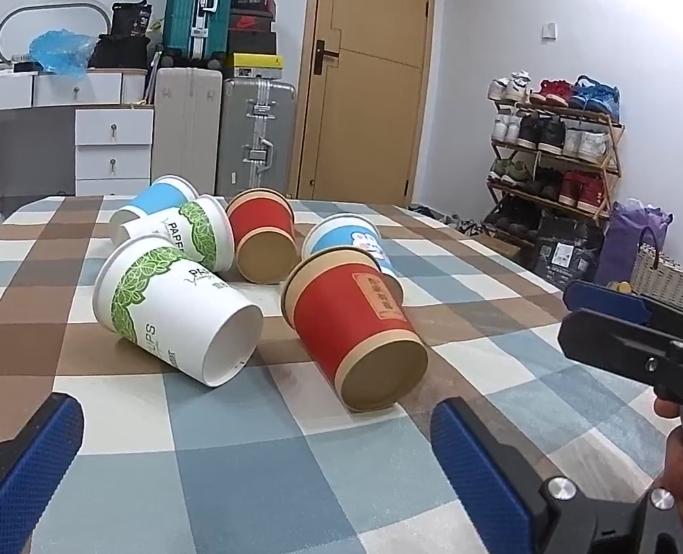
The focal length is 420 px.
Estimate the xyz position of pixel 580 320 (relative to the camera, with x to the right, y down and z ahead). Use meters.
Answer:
(0.141, 0.023, 0.215)

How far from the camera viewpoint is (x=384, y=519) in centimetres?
18.6

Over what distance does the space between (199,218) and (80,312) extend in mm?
147

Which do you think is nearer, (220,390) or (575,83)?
(220,390)

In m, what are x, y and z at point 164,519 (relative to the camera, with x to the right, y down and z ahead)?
(-0.077, 0.114, 0.158)

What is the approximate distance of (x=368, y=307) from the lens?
26.1 centimetres

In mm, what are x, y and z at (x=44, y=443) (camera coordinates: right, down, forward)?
(-66, 39, 72)

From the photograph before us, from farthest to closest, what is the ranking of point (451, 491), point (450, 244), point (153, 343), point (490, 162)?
point (490, 162) → point (450, 244) → point (153, 343) → point (451, 491)

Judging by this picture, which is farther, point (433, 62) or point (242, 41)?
point (433, 62)

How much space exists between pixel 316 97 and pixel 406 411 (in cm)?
274.7

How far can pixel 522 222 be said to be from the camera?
244.2 centimetres

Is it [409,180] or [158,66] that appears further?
[409,180]

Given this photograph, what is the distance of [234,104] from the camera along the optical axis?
199.0 centimetres

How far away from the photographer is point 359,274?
11.19 inches

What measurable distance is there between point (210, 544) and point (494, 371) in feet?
0.907

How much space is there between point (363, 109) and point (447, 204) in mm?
963

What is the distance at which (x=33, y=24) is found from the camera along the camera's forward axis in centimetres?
154.7

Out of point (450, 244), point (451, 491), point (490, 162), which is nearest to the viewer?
point (451, 491)

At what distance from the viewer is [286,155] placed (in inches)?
83.63

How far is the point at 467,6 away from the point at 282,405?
133.79 inches

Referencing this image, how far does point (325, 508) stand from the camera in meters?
0.188

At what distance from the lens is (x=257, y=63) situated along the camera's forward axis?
2089 millimetres

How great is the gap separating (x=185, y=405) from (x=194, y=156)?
80.70 inches
